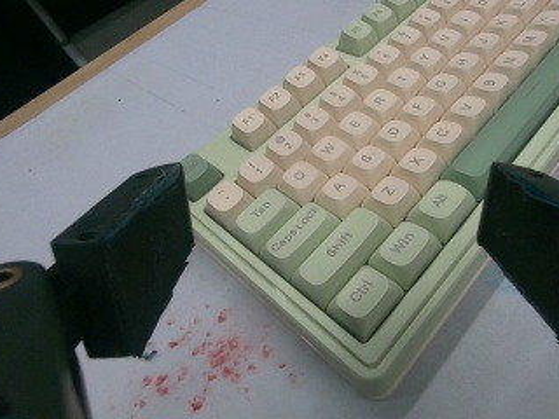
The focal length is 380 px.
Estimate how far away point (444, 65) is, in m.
0.194
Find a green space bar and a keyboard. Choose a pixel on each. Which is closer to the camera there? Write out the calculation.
Green space bar: at (507, 131), depth ≈ 15.6 cm
Keyboard: at (453, 84), depth ≈ 17.8 cm
Comparison: 15.6 < 17.8
Answer: green space bar
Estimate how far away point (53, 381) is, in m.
0.047
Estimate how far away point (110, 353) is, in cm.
7.2
